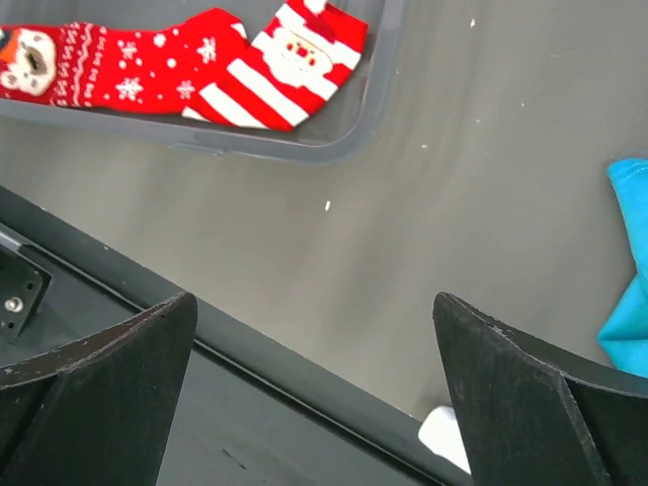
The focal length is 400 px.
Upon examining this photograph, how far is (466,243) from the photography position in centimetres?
30.4

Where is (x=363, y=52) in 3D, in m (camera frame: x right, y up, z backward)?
(0.033, 0.161, -0.327)

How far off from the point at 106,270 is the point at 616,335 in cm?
41.6

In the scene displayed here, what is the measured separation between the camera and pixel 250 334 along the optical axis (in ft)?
1.088

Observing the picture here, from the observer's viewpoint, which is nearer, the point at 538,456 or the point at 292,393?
the point at 538,456

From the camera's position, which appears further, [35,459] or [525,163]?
[525,163]

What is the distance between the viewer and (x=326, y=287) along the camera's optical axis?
32.2 centimetres

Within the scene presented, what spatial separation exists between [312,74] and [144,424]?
0.290m

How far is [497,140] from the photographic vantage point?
305 millimetres

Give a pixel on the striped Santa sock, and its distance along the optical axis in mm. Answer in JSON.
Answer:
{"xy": [289, 67], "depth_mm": 323}

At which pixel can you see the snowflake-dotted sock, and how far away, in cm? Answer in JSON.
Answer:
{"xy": [141, 61], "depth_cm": 35.0}

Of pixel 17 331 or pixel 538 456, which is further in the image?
pixel 17 331

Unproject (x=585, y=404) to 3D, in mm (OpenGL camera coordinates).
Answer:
(43, -26, -65)

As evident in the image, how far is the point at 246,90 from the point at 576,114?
257mm

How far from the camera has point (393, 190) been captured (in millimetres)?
317

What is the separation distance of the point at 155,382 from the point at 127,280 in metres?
0.281

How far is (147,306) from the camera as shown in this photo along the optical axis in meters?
0.353

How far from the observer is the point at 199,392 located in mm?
333

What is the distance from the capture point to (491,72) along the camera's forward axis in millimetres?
309
